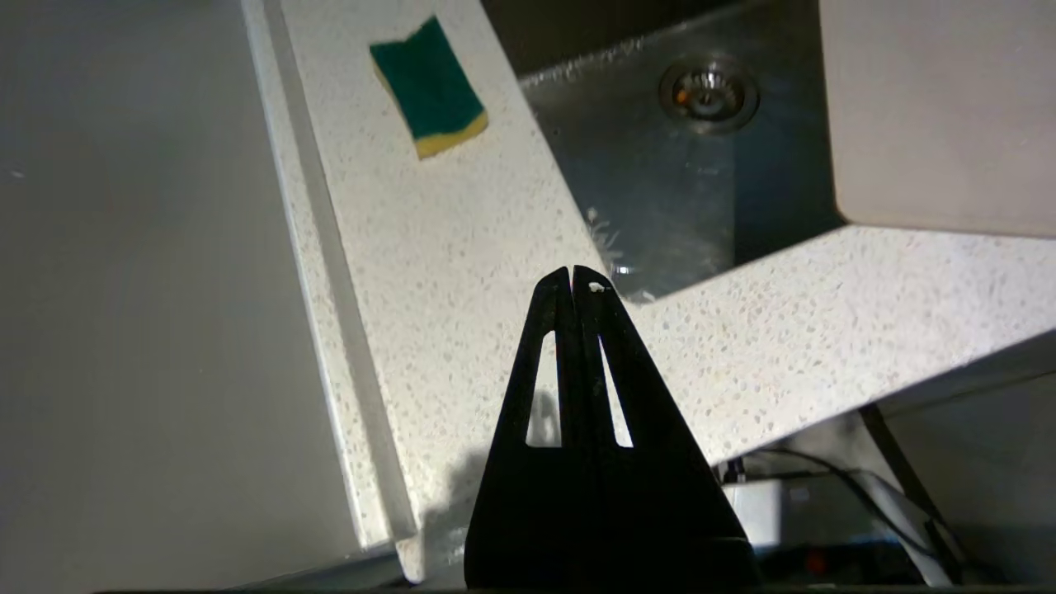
<question>Looking at the picture, what's the actual width of the drain in inches? Return JSON.</question>
<answer>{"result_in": 4.6}</answer>
<question>What's the minimum gripper opening that fits around the sponge in inches? Return JSON.</question>
<answer>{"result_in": 2.0}</answer>
<question>Tell me the distance from the viewpoint to the cutting board. Measure in inches. Return JSON.</question>
<answer>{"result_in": 14.6}</answer>
<question>What distance is the sponge from the camera at in inches? Return JSON.</question>
<answer>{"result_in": 14.7}</answer>
<question>How distant is the sponge located at <416, 63> from the cutting board located at <940, 64> in inches? Return JSON.</question>
<answer>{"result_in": 14.4}</answer>
